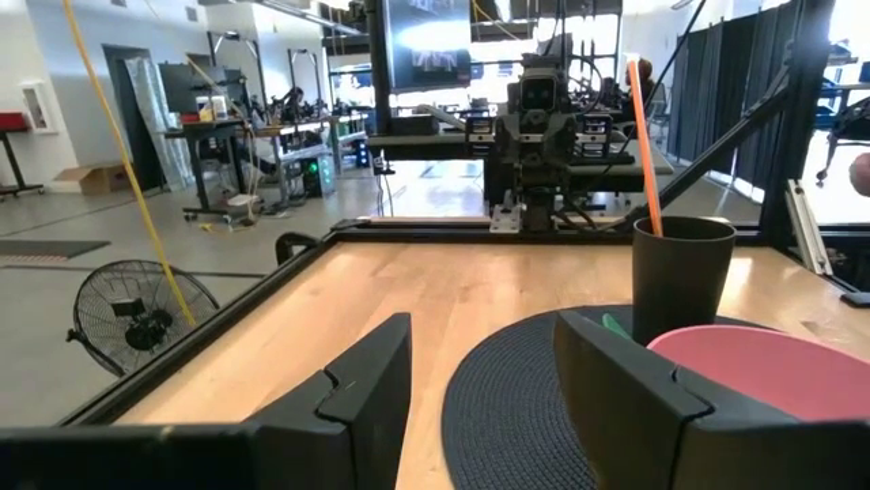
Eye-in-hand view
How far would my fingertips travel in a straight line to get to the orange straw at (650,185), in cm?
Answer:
Roughly 35.2 centimetres
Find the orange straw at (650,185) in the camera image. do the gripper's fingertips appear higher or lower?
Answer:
Lower
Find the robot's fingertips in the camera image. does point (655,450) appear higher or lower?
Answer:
Lower
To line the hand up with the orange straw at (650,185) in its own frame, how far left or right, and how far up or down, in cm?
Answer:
Right: 18.2 centimetres; down: 2.7 centimetres
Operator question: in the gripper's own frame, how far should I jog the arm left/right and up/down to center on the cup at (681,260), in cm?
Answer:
Right: 17.8 centimetres; down: 6.9 centimetres
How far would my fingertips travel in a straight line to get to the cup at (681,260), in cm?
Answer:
Roughly 29.2 centimetres
